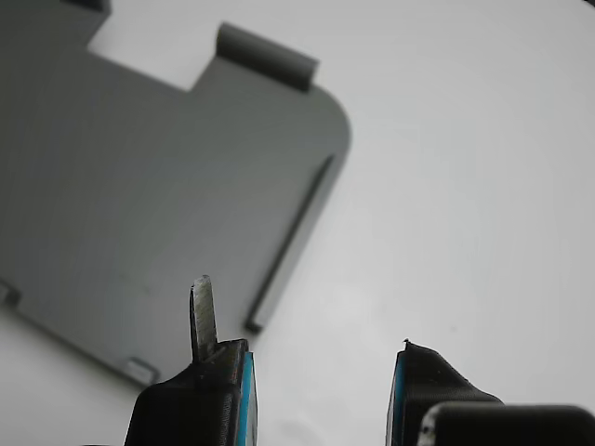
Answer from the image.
Prompt: If you measured from the camera, would the spot at x=63, y=238 or the spot at x=491, y=294 be closer?
A) the spot at x=491, y=294
B) the spot at x=63, y=238
Response: B) the spot at x=63, y=238

Prompt: Give an estimate of the distance between the spot at x=139, y=36 and the spot at x=491, y=294.
A) 53.6 centimetres
B) 26.9 centimetres
Response: B) 26.9 centimetres

Prompt: how far apart the spot at x=431, y=36 and the spot at x=357, y=345
A) 31.9 centimetres
B) 21.8 centimetres
C) 10.2 centimetres
D) 14.9 centimetres
Response: B) 21.8 centimetres

Prompt: Which has the larger distance to the camera, the spot at x=431, y=36 or the spot at x=315, y=352?
A) the spot at x=431, y=36
B) the spot at x=315, y=352
Response: A) the spot at x=431, y=36

Prompt: How far is the spot at x=561, y=217 from me, looking through this camera?
A) 38.9 centimetres
B) 24.4 centimetres
Response: A) 38.9 centimetres

Prompt: Let me know the depth of the spot at x=139, y=36.
A) 26.0 centimetres
B) 37.6 centimetres
C) 54.6 centimetres
Response: B) 37.6 centimetres

Prompt: Along the viewing direction, how far away is the spot at x=357, y=345?
A) 67.6 centimetres
B) 34.2 centimetres
Response: B) 34.2 centimetres

